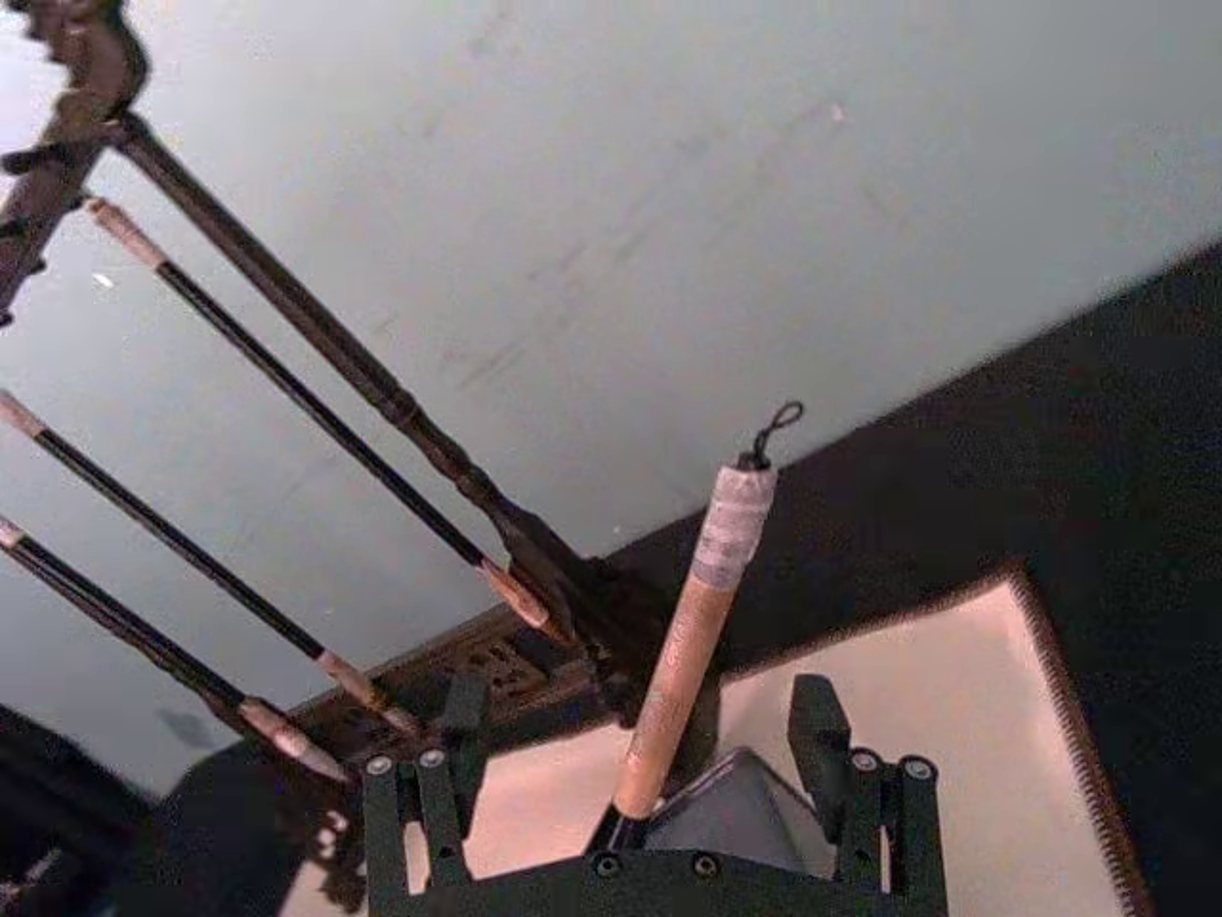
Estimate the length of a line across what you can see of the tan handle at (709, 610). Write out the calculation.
True size ≈ 1.4 cm
Edges: (678, 600), (727, 616)
Apparent size = √((727 - 678)² + (616 - 600)²) = 52 px
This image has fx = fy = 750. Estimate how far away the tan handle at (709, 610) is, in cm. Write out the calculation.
Depth = focal length · true size / apparent size = 750 · 1.4 / 52 = 20.2 cm
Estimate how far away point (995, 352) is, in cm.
40.6
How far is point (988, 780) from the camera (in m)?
0.247
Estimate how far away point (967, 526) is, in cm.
33.0
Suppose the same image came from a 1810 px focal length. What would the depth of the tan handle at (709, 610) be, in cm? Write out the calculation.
Depth = focal length · true size / apparent size = 1810 · 1.4 / 52 = 48.7 cm
